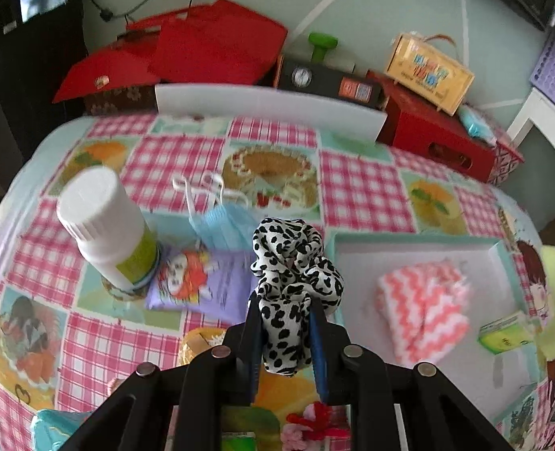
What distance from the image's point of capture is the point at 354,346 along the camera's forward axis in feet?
0.25

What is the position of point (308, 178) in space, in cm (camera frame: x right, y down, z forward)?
(3.6, -5.6, 29.0)

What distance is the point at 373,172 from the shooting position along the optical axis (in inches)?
12.47

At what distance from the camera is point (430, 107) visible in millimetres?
457

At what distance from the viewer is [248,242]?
0.21 metres

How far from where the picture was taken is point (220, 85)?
0.35m

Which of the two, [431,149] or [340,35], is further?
[340,35]

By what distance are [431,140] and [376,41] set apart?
323 mm

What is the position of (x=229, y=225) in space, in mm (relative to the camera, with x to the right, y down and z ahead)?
(-43, 0, 215)

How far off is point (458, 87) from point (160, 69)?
0.62 m

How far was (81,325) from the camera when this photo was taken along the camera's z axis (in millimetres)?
158

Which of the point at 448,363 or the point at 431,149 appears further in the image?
the point at 431,149

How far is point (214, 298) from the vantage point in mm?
173

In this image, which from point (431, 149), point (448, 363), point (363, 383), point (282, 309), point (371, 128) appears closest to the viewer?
point (363, 383)

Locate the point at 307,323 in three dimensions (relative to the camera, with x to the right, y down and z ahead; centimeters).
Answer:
(1.4, 4.5, 10.6)

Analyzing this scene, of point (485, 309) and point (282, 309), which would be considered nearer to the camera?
point (282, 309)

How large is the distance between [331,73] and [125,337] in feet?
1.44

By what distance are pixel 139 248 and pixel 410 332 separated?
22.1 cm

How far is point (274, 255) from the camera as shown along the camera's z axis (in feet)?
0.45

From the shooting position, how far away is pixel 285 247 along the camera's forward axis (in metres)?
0.13

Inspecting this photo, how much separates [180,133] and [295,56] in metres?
0.45

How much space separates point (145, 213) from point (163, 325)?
0.12 m

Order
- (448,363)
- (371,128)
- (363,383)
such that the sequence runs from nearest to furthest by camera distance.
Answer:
(363,383)
(448,363)
(371,128)
